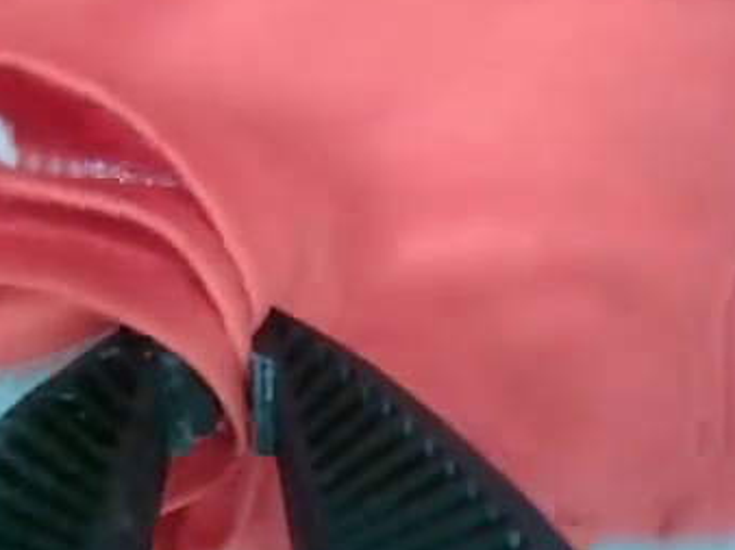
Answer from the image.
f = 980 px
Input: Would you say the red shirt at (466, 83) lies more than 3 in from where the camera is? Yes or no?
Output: yes
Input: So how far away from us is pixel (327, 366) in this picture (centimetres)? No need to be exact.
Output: 12
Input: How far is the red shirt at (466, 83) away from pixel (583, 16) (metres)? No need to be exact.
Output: 0.02
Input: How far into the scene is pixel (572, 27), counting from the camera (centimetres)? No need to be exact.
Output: 15
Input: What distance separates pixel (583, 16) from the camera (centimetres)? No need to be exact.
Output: 15
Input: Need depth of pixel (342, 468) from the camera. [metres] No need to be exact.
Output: 0.11
